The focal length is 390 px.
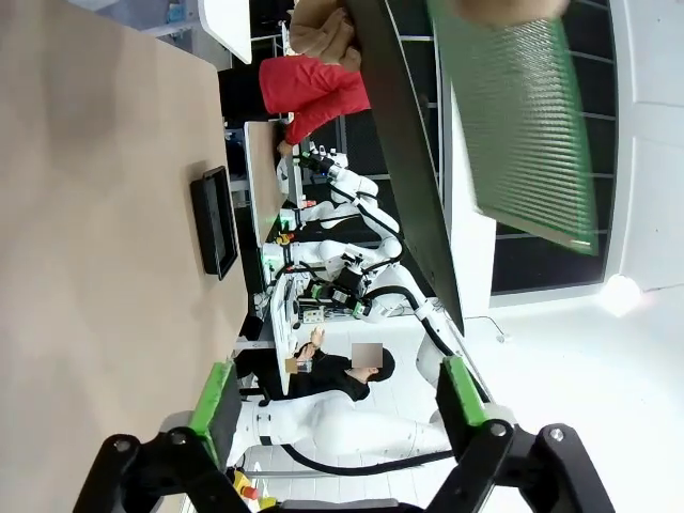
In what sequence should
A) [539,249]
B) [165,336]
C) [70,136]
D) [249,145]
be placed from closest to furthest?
1. [70,136]
2. [165,336]
3. [249,145]
4. [539,249]

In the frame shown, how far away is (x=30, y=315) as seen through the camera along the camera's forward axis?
21.6 centimetres

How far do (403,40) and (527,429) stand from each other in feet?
14.302

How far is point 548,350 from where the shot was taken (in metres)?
4.178

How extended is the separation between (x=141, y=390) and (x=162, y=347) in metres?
0.083

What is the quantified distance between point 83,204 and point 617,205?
6.244 metres

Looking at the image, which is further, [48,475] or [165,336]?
[165,336]

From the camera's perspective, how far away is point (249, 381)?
2385 millimetres

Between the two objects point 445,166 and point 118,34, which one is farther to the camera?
point 445,166

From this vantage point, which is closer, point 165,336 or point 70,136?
point 70,136

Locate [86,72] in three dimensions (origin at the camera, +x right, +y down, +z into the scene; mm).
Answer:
(-246, -183, 282)

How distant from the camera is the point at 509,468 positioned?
0.300ft

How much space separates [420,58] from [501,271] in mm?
3027

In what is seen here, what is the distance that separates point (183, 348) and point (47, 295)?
0.968 feet

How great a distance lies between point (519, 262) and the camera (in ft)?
16.593

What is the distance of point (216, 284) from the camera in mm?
710

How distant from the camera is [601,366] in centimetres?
374.4

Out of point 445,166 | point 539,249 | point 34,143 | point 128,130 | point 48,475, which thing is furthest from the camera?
point 539,249

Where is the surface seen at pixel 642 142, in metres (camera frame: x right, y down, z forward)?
(4.077, -1.620, 3.933)

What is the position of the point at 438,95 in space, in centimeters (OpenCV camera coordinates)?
(112.7, -193.6, 412.7)

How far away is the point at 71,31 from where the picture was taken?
0.244 m

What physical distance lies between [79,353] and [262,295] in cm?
182.1

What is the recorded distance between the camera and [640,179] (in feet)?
13.560
